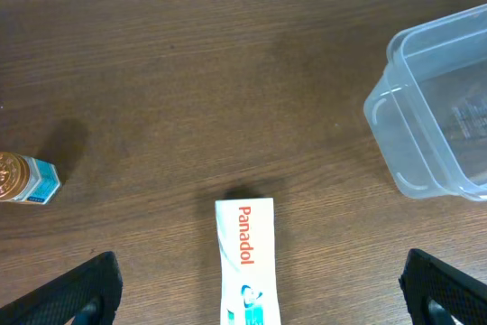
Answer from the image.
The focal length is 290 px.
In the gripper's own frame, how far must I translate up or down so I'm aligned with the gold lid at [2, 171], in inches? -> down by 1.4 in
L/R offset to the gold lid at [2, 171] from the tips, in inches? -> left by 8.2 in
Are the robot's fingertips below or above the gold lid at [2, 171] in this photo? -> below
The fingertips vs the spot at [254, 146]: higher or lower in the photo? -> lower
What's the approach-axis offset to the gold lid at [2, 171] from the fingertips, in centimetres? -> 13.3 cm
